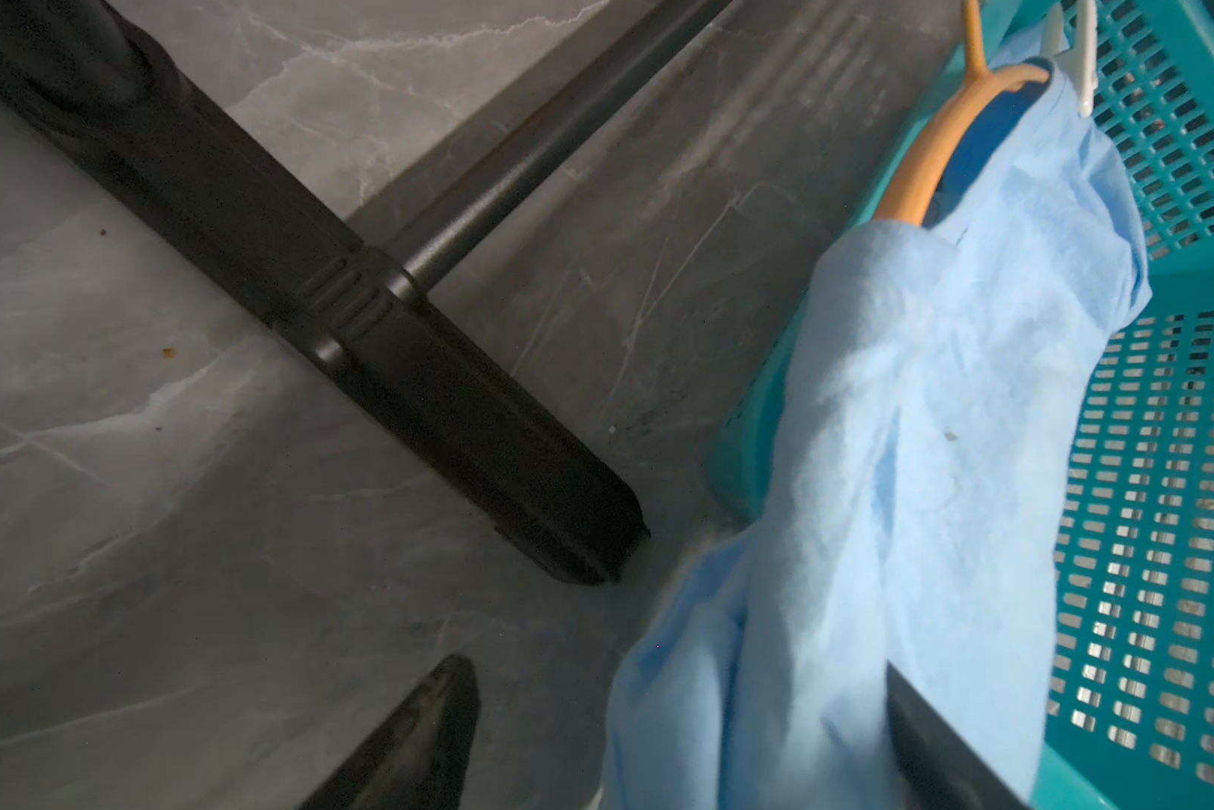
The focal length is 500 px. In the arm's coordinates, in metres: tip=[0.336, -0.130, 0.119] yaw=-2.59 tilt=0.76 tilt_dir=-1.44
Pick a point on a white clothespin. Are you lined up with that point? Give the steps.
White clothespin: pixel (1054, 25)
Where the gripper would land if it went straight down: (673, 679)
Offset right in the image ≈ 0.215 m
Offset up in the image ≈ 0.249 m
Image right, in the arm's axes = (cos(yaw), sin(yaw)) = (cos(-2.59), sin(-2.59)) = (-0.852, -0.524)
Image up, in the arm's axes = (-sin(yaw), cos(yaw)) = (0.524, -0.852)
Move = offset right × image right + offset up × image up = 0.215 × (-0.852, -0.524) + 0.249 × (0.524, -0.852) = (-0.053, -0.325) m
Target = tip + move = (0.336, -0.130) + (-0.053, -0.325) = (0.283, -0.455) m
Length of the move = √((-0.053)² + (-0.325)²) = 0.329 m
Lined up (within 0.02 m)? 0.329 ≥ 0.02, so no
